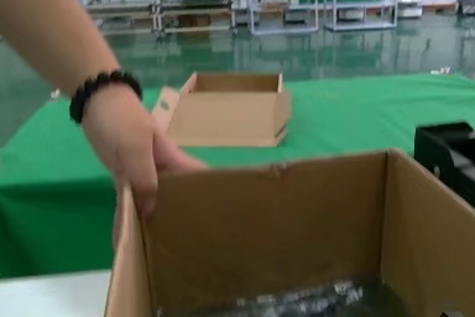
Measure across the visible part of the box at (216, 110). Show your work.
Physical size ≈ 28.9 cm
Edges: (156, 110), (290, 110)
Size in the image = 290 − 156 = 134 px
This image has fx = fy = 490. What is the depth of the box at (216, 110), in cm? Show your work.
Distance = focal length × physical size / size in the image = 490 × 28.9 / 134 = 105.7 cm
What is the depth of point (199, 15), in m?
7.25
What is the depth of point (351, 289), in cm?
47.4
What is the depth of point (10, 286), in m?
0.54
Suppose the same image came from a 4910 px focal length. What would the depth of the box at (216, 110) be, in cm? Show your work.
Distance = focal length × physical size / size in the image = 4910 × 28.9 / 134 = 1058.9 cm
